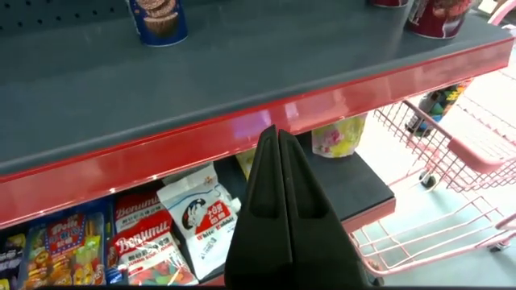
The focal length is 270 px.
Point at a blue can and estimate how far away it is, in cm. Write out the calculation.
Location: (158, 14)
Edge pixels: (135, 23), (185, 23)
Size in pixels = 185 − 135 = 50 px
Real size ≈ 6.5 cm
Depth = focal length × real size ÷ size in pixels = 270 × 6.5 ÷ 50 = 35.1 cm
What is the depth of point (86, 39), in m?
0.377
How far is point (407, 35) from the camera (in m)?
0.352
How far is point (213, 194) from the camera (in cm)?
61.8
